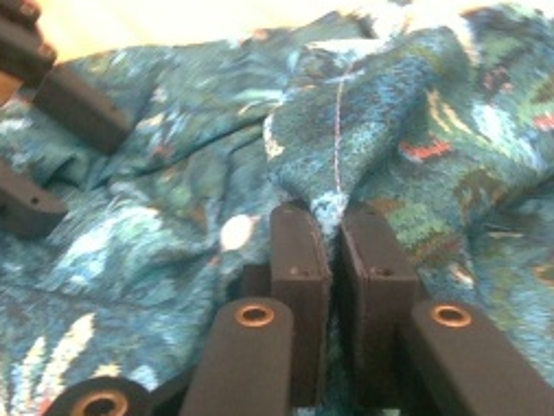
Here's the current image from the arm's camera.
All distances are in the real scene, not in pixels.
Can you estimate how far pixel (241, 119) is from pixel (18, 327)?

Approximately 4.4 in.

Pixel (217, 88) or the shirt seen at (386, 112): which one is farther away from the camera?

Pixel (217, 88).

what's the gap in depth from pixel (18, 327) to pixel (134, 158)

Approximately 2.3 in.

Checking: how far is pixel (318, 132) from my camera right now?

Approximately 5.3 in.

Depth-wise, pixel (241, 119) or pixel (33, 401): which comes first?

Pixel (33, 401).

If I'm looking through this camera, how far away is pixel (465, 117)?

Approximately 6.1 in.

